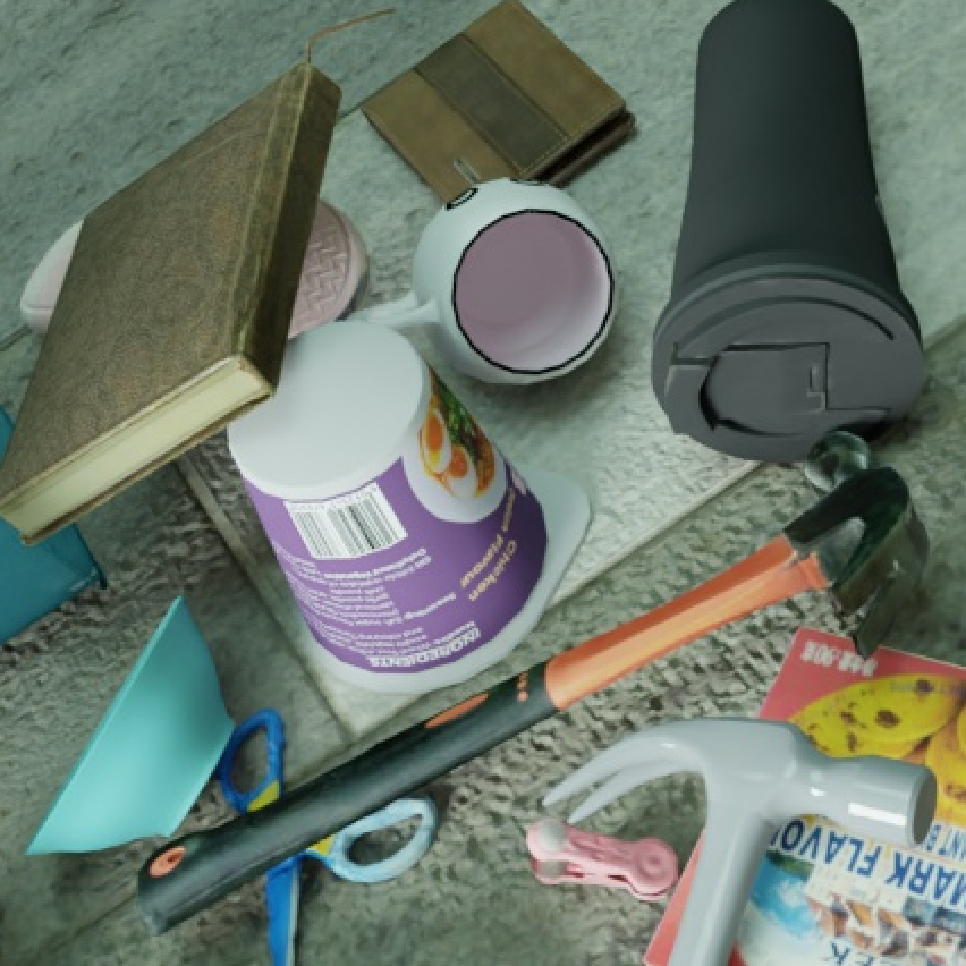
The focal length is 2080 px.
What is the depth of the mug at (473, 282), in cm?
90.9
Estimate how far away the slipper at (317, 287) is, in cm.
100.6
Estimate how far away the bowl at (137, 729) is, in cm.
84.2
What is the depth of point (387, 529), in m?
0.785
